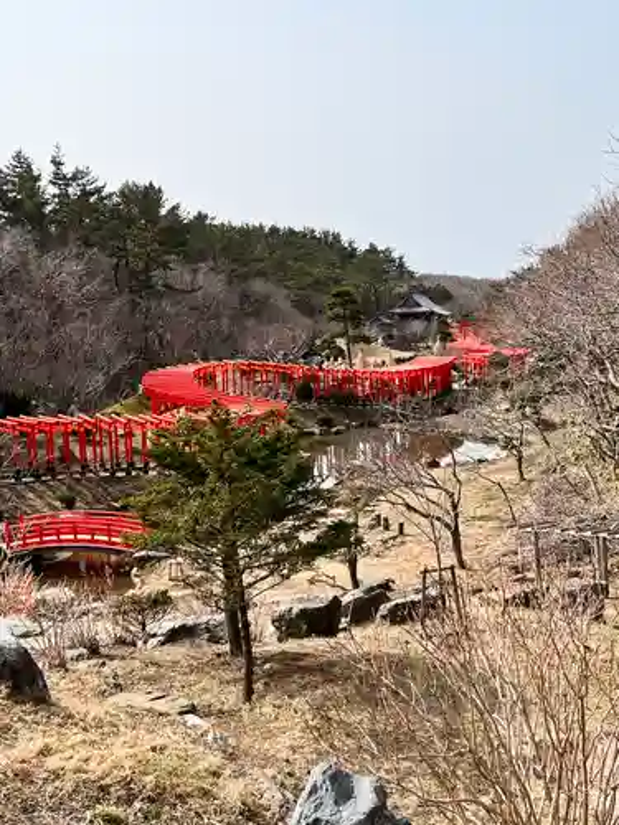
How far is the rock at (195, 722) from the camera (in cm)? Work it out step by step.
Edges: (180, 714), (209, 731)
Actual size ≈ 37.9 cm
Size in the image = sqrt((209 - 180)^2 + (731 - 714)^2) = 34 px
Focal length ≈ 820 px
Depth = focal length * actual size / size in the image = 820 * 37.9 / 34 = 914.1 cm
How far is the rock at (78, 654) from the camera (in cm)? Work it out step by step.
Edges: (66, 656), (87, 653)
Actual size ≈ 33.1 cm
Size in the image = sqrt((87 - 66)^2 + (656 - 653)^2) = 21 px
Depth = focal length * actual size / size in the image = 820 * 33.1 / 21 = 1292.5 cm
